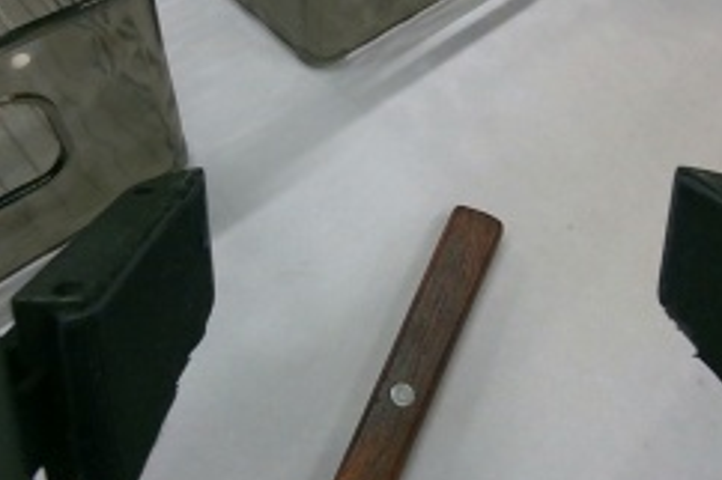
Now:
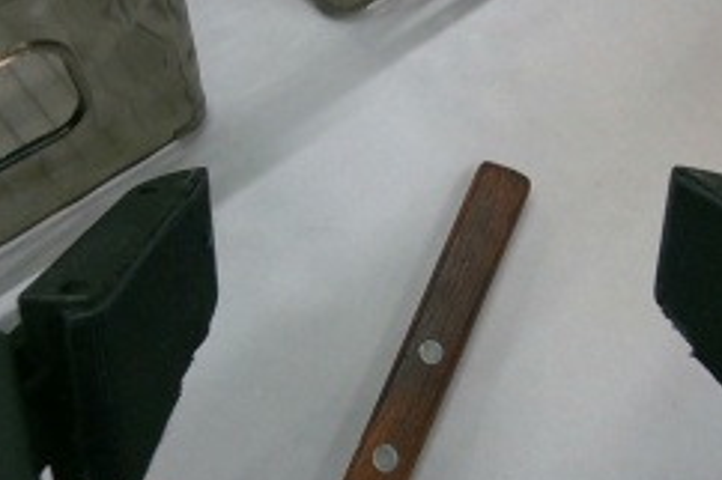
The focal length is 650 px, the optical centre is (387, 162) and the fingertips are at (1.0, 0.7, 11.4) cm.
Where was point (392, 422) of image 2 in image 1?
[363, 465]
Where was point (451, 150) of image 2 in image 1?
[426, 195]
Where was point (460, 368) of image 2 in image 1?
[433, 410]
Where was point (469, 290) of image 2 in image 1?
[442, 333]
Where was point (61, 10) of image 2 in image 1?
[46, 63]
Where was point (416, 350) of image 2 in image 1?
[388, 393]
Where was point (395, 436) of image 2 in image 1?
out of view
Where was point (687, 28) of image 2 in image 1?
[657, 73]
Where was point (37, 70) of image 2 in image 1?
[23, 119]
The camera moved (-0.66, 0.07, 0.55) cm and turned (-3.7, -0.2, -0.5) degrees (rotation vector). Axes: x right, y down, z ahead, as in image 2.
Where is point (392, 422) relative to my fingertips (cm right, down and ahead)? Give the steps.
In image 1: (363, 465)
Lens distortion: small
With the camera's turn undone = (363, 465) rotated by (3.7, 0.2, 0.5) degrees = (364, 415)
Parallax in x = 364 - 392 = -28 px
Pixels from centre = 364 - 387 = -23 px
Depth = (focal length · move right - pixels from centre · move ahead) / parallax = (650 · (-0.66) - (-23) · 0.55) / (-28) = (-429 - (-12.65)) / (-28) = -416.35 / (-28) = 14.9 cm
Right of the camera = (x - centre x) · depth / focal length = (392 - 387) · 14.9 / 650 = 0.1 cm
Down from the camera = (y - centre y) · depth / focal length = (422 - 162) · 14.9 / 650 = 6.0 cm
From the fingertips = (right, down, depth) - fingertips = (0.1, 6.0, 14.9) - (1.0, 0.7, 11.4) = (-0.9, 5.3, 3.5) cm
Between the fingers? no
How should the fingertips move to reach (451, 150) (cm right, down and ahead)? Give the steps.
In image 1: (426, 195)
Lens distortion: small
With the camera's turn undone = (426, 195) rotated by (3.7, 0.2, 0.5) degrees = (428, 153)
Parallax in x = 428 - 451 = -23 px
Pixels from centre = 428 - 387 = 41 px
Depth = (focal length · move right - pixels from centre · move ahead) / parallax = (650 · (-0.66) - 41 · 0.55) / (-23) = (-429 - 22.55) / (-23) = -451.55 / (-23) = 19.6 cm
Right of the camera = (x - centre x) · depth / focal length = (451 - 387) · 19.6 / 650 = 1.9 cm
Down from the camera = (y - centre y) · depth / focal length = (150 - 162) · 19.6 / 650 = -0.4 cm
From the fingertips = (right, down, depth) - fingertips = (1.9, -0.4, 19.6) - (1.0, 0.7, 11.4) = (0.9, -1.1, 8.2) cm
Between the fingers? no
